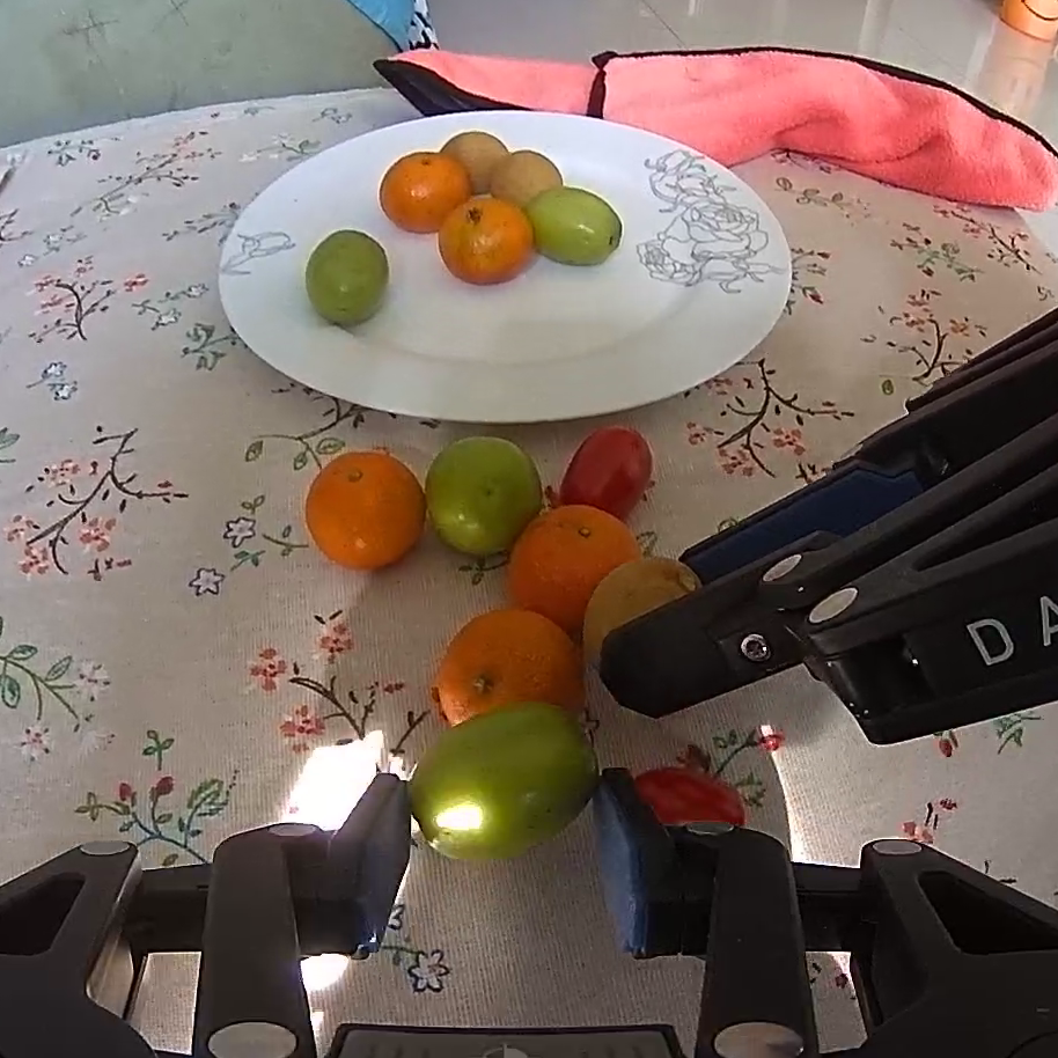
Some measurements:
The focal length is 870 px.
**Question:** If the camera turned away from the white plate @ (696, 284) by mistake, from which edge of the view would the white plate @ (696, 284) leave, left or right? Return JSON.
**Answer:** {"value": "right"}

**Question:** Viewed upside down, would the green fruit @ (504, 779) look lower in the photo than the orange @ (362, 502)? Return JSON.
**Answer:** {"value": "no"}

